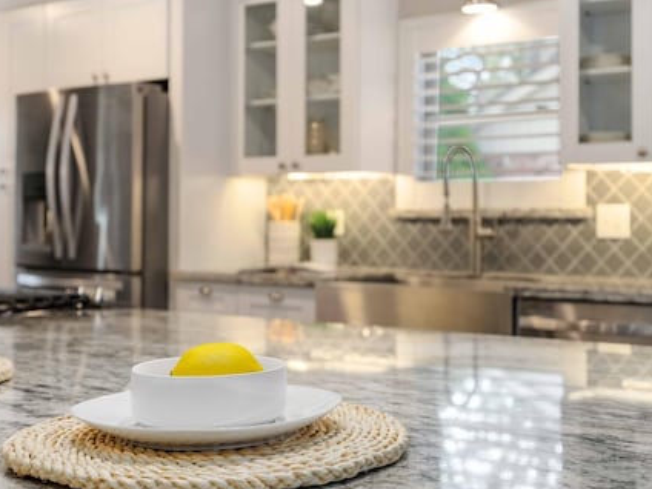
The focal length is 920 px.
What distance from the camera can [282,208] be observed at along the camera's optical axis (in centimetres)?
456

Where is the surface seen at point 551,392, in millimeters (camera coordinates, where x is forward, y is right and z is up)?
(1177, 291, -192)

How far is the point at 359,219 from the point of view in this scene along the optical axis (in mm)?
4455

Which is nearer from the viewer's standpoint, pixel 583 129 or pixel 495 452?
pixel 495 452

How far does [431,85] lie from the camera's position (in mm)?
4211

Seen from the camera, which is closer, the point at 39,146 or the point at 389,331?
the point at 389,331

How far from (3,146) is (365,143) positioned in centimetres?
214

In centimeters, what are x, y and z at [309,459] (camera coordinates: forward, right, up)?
(80, -1, -18)

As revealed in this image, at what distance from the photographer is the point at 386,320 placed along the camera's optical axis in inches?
140

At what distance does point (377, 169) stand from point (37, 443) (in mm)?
3339

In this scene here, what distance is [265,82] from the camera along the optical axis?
4.43m

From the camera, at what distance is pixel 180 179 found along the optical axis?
4314 millimetres

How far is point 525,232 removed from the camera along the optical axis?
3.94 m

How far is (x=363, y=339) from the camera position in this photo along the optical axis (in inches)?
69.7

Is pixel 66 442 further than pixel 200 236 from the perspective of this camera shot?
No

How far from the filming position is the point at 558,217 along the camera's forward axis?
3.83 m

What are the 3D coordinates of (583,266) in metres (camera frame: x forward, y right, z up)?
(3.79, 1.08, -0.09)

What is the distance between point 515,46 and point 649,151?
36.2 inches

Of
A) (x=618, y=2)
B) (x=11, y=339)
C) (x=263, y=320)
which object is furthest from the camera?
(x=618, y=2)

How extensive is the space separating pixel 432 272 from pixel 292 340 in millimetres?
2478

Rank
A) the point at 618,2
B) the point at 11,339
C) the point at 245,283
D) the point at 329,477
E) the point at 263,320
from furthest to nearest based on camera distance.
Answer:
the point at 245,283 > the point at 618,2 > the point at 263,320 > the point at 11,339 > the point at 329,477

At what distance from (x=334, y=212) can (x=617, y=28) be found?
1696 mm

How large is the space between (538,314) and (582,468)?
2.45 metres
